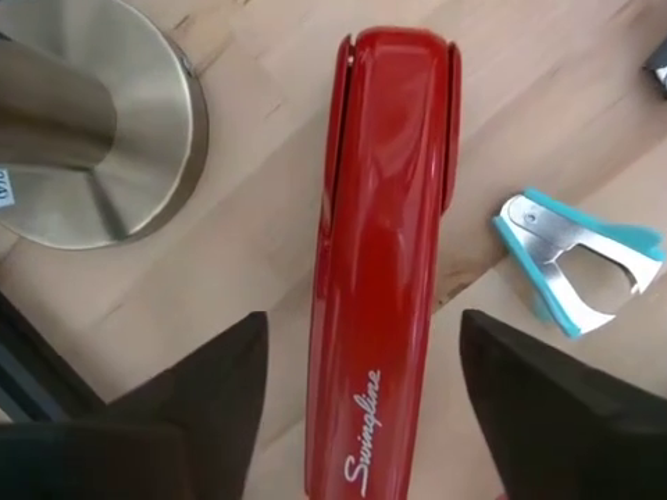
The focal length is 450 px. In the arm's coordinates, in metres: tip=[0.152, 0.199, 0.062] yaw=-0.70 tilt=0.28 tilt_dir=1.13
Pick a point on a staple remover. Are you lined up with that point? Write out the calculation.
Staple remover: pixel (544, 227)
Where the gripper would land: (367, 315)
Offset right in the picture ≈ 0.065 m
Offset up in the picture ≈ 0.024 m
Picture right, in the arm's axes = (cos(yaw), sin(yaw)) = (cos(-0.70), sin(-0.70)) = (0.765, -0.644)
Picture up, in the arm's axes = (-sin(yaw), cos(yaw)) = (0.644, 0.765)
Move = offset right × picture right + offset up × picture up = 0.065 × (0.765, -0.644) + 0.024 × (0.644, 0.765) = (0.065, -0.024) m
New position = tip + move = (0.152, 0.199) + (0.065, -0.024) = (0.217, 0.175) m
Distance to move = √(0.065² + (-0.024)²) = 0.069 m
Lined up (within 0.02 m)? 0.069 ≥ 0.02, so no
